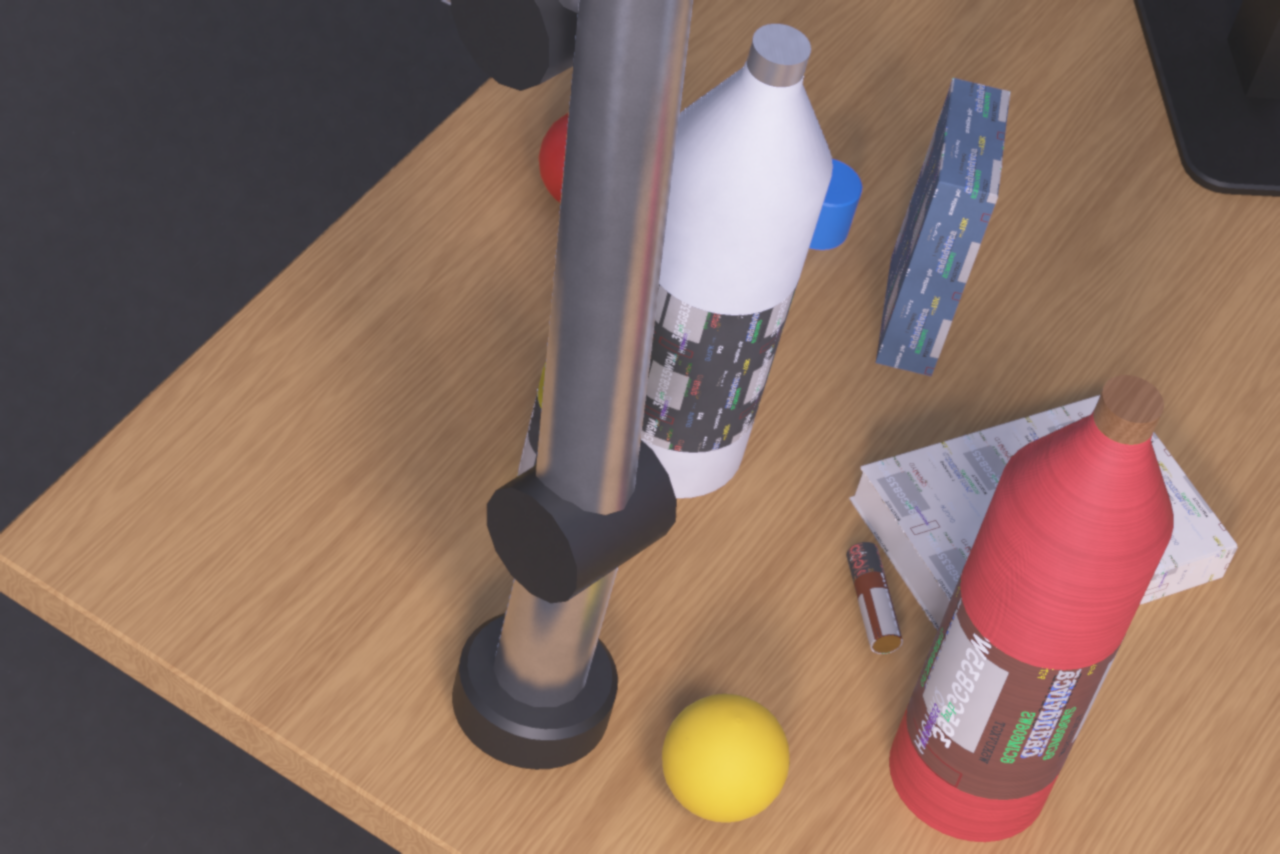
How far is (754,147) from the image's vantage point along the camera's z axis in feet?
5.728

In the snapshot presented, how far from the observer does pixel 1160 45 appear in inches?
88.53

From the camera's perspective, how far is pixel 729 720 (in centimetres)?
175.3

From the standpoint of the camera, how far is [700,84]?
215.9 cm

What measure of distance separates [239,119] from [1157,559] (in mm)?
1430

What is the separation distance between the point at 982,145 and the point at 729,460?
230 mm

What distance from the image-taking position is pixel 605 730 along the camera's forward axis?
180.9 centimetres

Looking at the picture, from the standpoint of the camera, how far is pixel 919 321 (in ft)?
6.549

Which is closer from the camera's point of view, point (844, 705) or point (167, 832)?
point (844, 705)

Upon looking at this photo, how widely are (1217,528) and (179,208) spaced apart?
116.0 cm

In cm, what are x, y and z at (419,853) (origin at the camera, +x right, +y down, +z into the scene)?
(-11.4, 22.1, 176.9)

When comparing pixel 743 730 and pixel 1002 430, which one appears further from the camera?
pixel 1002 430

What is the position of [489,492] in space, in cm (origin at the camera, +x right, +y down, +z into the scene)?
(-8.4, 3.7, 191.0)

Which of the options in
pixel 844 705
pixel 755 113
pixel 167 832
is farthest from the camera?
pixel 167 832

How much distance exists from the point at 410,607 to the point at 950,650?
30.4cm

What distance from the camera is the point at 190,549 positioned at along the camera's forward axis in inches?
72.68

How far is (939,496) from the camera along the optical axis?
1930 millimetres
